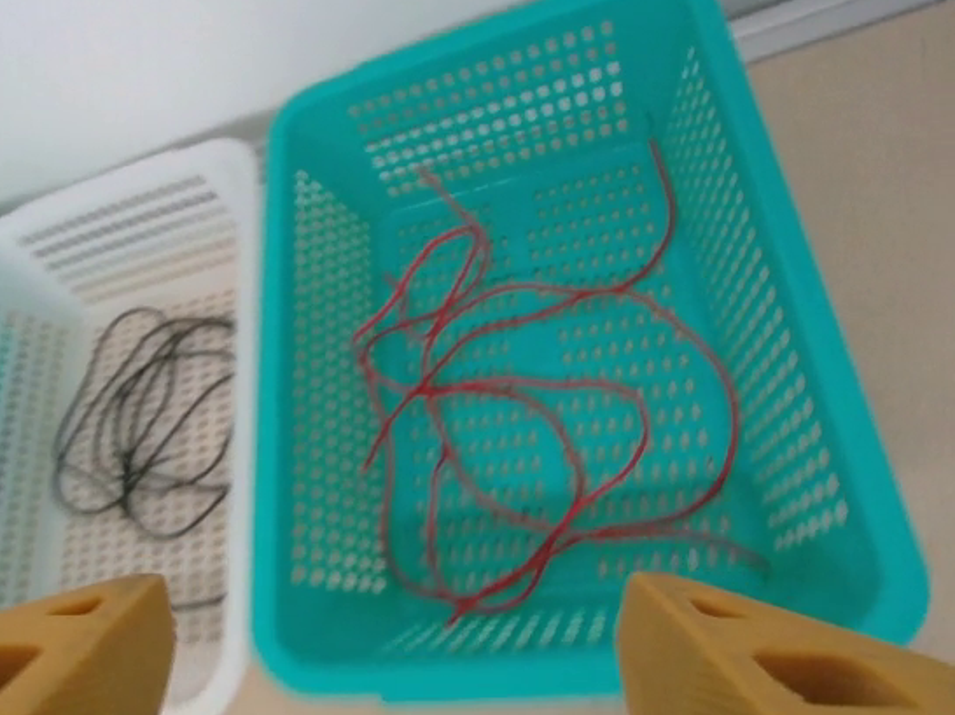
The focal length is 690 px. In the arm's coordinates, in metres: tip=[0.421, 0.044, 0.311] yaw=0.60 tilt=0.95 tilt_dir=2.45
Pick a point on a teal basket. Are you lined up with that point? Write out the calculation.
Teal basket: pixel (532, 107)
Where the gripper would land, going straight down: (582, 651)
Offset right in the image ≈ -0.003 m
Offset up in the image ≈ 0.320 m
Image right, in the arm's axes = (cos(yaw), sin(yaw)) = (cos(0.60), sin(0.60)) = (0.825, 0.565)
Image up, in the arm's axes = (-sin(yaw), cos(yaw)) = (-0.565, 0.825)
Move = offset right × image right + offset up × image up = -0.003 × (0.825, 0.565) + 0.320 × (-0.565, 0.825) = (-0.183, 0.262) m
Goal = tip + move = (0.421, 0.044) + (-0.183, 0.262) = (0.238, 0.306) m
Distance to move = √((-0.183)² + 0.262²) = 0.320 m
Lined up (within 0.02 m)? 0.320 ≥ 0.02, so no
